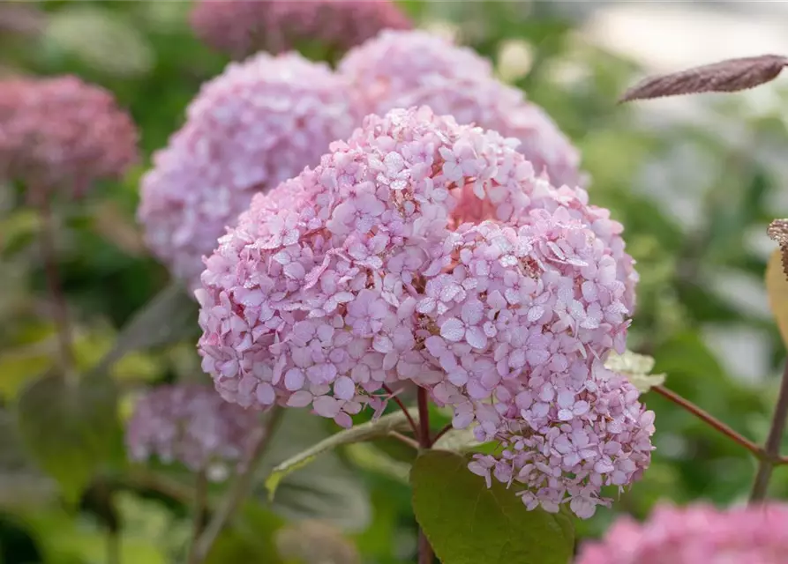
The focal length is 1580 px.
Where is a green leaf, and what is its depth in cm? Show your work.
Pixel: (334, 443)
Edges: (266, 478), (403, 413)
Span in pixels = √((403 − 266)² + (478 − 413)²) = 152 px
Real span ≈ 5.6 cm
Distance = focal length × real span ÷ span in pixels = 1580 × 5.6 ÷ 152 = 58.2 cm
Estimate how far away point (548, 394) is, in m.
0.517
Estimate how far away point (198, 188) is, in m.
0.704
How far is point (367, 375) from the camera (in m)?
0.528
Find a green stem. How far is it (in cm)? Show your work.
Pixel: (56, 286)
Edges: (41, 191), (70, 380)
Span in pixels = √((70 − 41)² + (380 − 191)²) = 191 px
Real span ≈ 10.8 cm
Distance = focal length × real span ÷ span in pixels = 1580 × 10.8 ÷ 191 = 89.3 cm
